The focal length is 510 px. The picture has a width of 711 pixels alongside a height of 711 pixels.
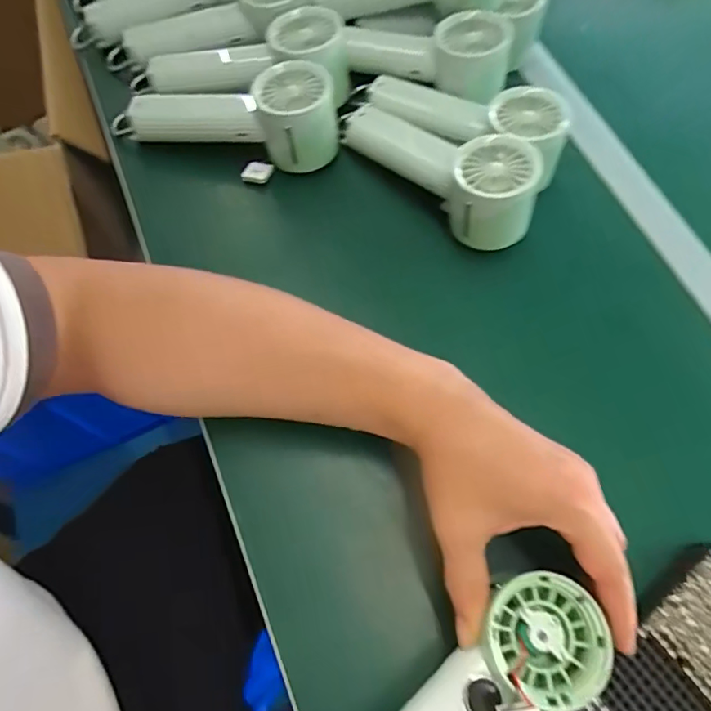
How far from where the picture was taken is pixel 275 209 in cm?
47.0

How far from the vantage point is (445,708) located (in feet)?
0.861

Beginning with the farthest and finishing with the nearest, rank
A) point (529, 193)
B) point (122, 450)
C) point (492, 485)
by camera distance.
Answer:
1. point (122, 450)
2. point (529, 193)
3. point (492, 485)

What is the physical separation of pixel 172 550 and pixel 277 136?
0.409m

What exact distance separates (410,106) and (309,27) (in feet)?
0.345

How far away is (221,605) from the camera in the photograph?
0.520m

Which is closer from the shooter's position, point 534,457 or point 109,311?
point 534,457

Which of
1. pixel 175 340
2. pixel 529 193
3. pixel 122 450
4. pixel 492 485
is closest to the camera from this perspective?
pixel 492 485

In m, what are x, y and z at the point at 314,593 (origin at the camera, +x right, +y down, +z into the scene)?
(-0.028, 0.163, 0.347)

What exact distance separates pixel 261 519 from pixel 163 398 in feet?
0.375

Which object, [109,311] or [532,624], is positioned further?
[109,311]

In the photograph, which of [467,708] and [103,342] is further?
[103,342]

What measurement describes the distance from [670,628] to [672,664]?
0.019 m

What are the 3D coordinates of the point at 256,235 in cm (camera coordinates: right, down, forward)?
(-9.7, -11.7, 49.6)

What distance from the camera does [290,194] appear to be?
1.500ft

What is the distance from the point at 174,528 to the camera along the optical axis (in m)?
0.516

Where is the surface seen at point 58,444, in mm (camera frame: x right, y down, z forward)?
(-282, 85, 482)

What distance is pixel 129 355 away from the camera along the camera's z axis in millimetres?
300

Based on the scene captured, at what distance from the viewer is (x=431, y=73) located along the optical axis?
1.466ft

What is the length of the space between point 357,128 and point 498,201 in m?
0.143

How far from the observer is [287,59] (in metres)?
0.412

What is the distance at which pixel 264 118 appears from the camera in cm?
39.4

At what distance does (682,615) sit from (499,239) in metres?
0.278
